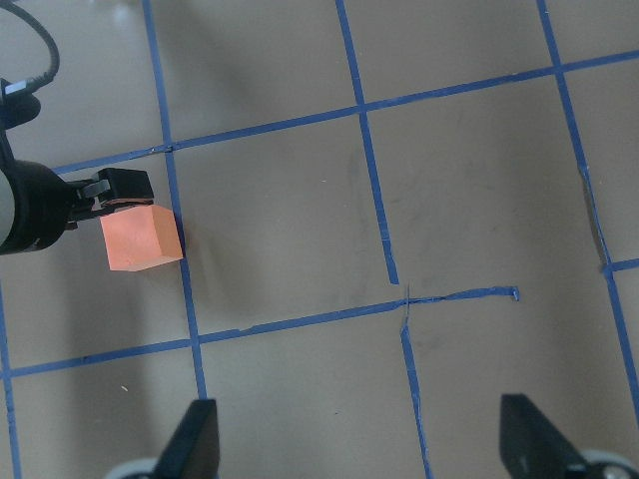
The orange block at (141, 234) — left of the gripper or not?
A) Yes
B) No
A
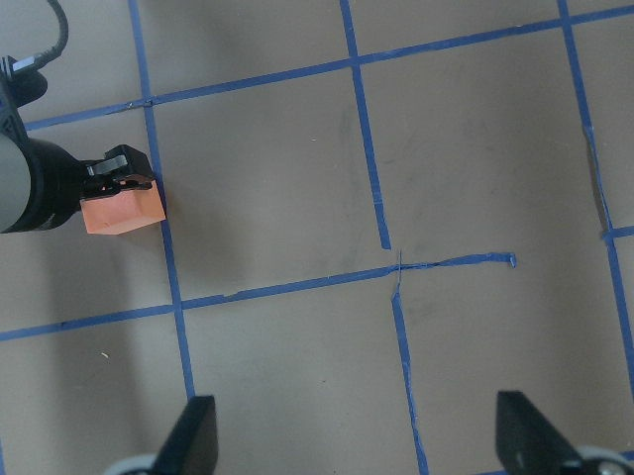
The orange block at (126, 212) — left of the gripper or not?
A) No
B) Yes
B
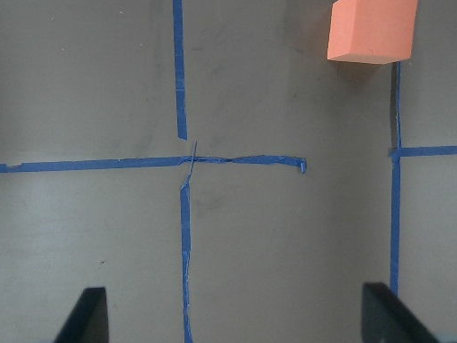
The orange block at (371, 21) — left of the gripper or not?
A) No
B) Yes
A
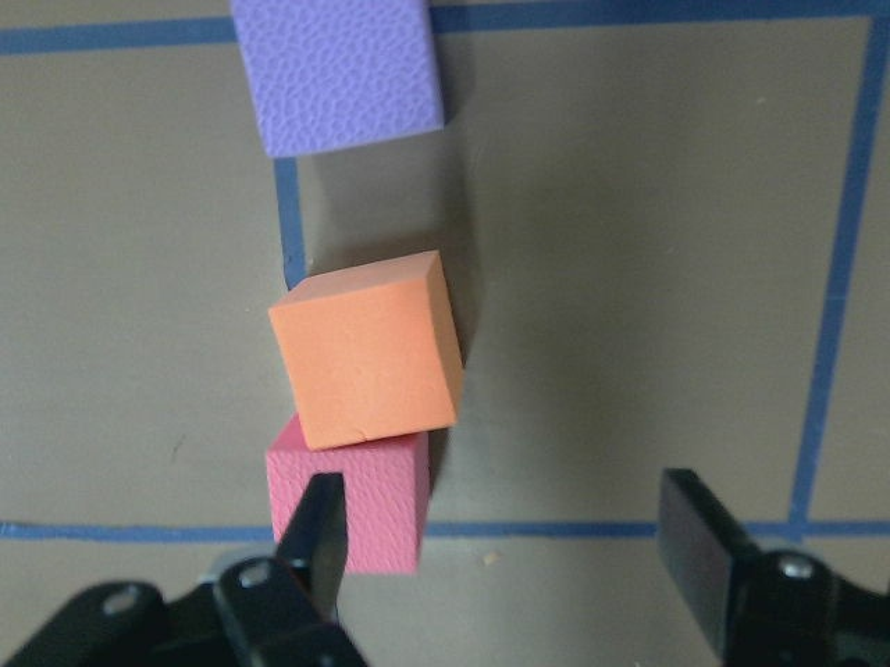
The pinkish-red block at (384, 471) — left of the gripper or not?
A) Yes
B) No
A
